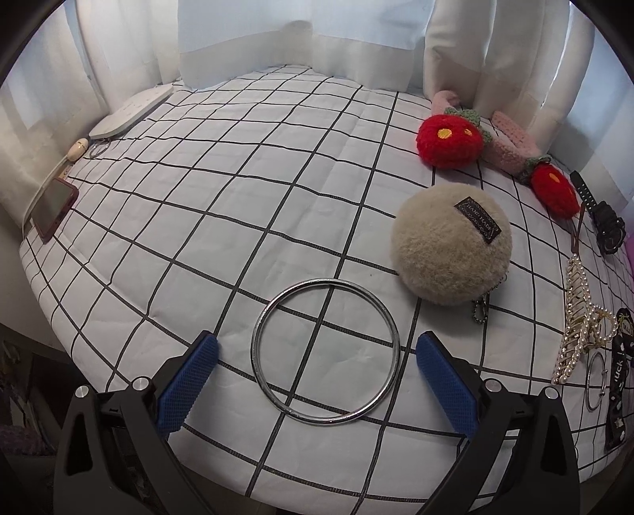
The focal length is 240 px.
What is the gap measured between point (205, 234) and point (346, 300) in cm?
9.6

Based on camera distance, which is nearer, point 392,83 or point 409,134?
point 409,134

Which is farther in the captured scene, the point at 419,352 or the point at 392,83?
the point at 392,83

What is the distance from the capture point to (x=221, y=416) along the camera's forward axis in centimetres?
9.4

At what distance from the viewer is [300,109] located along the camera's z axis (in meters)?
0.21

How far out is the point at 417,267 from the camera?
0.10 m

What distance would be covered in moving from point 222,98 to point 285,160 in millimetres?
178

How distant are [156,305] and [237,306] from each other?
2.07 inches

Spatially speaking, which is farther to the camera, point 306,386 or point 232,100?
point 232,100

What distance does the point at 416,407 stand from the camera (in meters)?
0.10

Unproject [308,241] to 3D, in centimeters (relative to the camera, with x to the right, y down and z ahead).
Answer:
(-0.5, -1.4, 14.1)

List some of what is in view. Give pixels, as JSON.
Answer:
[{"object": "bangle", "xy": [326, 351]}]

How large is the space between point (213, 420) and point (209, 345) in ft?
0.13

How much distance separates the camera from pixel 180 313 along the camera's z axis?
11.9 centimetres

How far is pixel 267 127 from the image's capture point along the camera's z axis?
19.8 centimetres

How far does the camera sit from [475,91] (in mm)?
220

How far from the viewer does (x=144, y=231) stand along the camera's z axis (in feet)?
0.48

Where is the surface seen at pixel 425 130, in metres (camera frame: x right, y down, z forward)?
(0.087, -0.108, 0.159)
